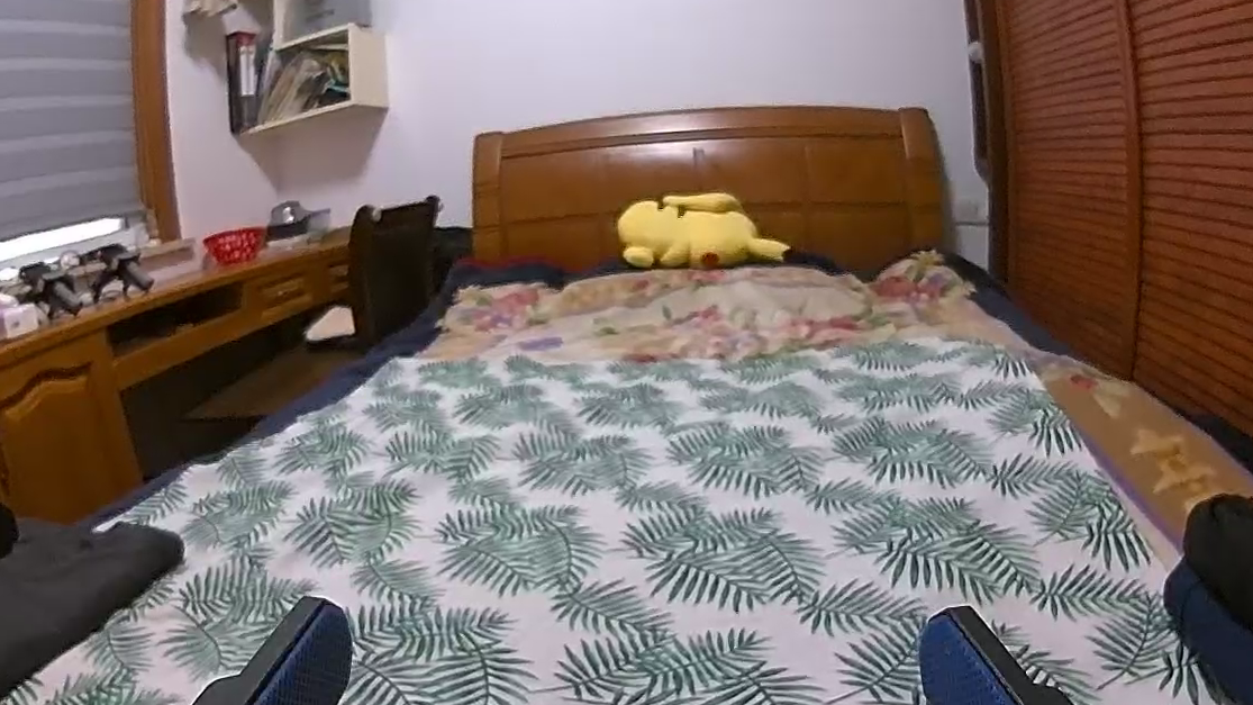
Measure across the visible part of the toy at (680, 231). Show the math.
Actual size: about 37.8 cm
Endpoints: (619, 234), (754, 228)
Size in the image = sqrt((754 - 619)^2 + (234 - 228)^2) = 135 px
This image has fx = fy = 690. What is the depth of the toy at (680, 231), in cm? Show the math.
Distance from the camera = focal length * actual size / size in the image = 690 * 37.8 / 135 = 193.2 cm
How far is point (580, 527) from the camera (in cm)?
70.1
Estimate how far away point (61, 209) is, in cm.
138.5
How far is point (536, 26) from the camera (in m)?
2.03
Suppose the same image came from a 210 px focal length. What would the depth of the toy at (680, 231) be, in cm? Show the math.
Distance from the camera = focal length * actual size / size in the image = 210 * 37.8 / 135 = 58.8 cm
